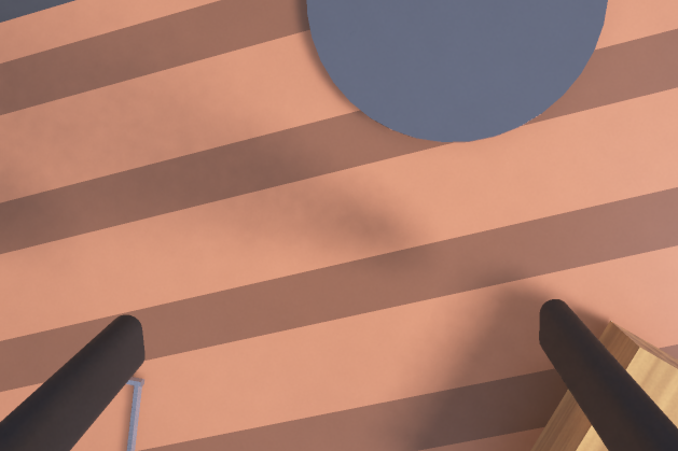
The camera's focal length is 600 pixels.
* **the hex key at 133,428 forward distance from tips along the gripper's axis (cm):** 4.7
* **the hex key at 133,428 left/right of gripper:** left
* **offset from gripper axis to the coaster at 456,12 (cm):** 3.5 right, then 8.8 up
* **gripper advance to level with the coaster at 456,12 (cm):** 5.3
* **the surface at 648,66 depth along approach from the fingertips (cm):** 4.6
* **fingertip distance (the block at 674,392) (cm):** 9.1
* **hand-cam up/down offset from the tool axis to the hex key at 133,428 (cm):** 5.5 down
